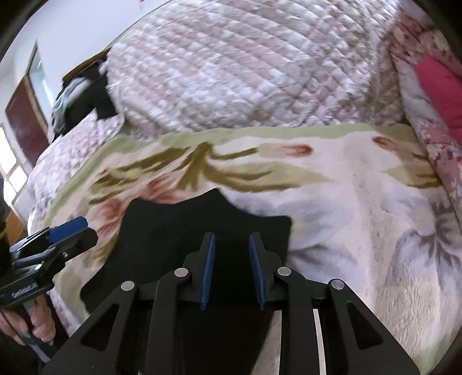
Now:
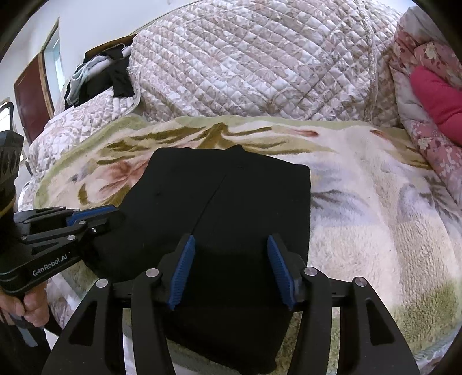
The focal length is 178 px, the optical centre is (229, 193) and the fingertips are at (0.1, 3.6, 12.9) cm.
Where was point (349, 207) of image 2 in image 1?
[331, 272]
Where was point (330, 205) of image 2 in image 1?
[309, 270]
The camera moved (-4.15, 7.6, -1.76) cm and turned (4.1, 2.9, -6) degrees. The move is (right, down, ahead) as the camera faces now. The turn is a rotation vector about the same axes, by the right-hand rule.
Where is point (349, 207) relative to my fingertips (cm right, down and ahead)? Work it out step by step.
In image 1: (331, 272)
Lens distortion: too large to triangulate
Depth by eye ~ 15.0 cm
Right of the camera ~ 12.1 cm
Down from the camera ~ 1.4 cm
From the fingertips = (right, down, depth) - fingertips = (12.1, 1.4, 15.0) - (0.1, 3.6, 12.9) = (12.0, -2.2, 2.1) cm
Between the fingers? no
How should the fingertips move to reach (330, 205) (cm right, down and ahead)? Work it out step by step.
In image 1: (309, 270)
Lens distortion: too large to triangulate
Depth by eye ~ 15.8 cm
Right of the camera ~ 10.1 cm
Down from the camera ~ 1.2 cm
From the fingertips = (right, down, depth) - fingertips = (10.1, 1.2, 15.8) - (0.1, 3.6, 12.9) = (10.0, -2.4, 2.9) cm
Between the fingers? no
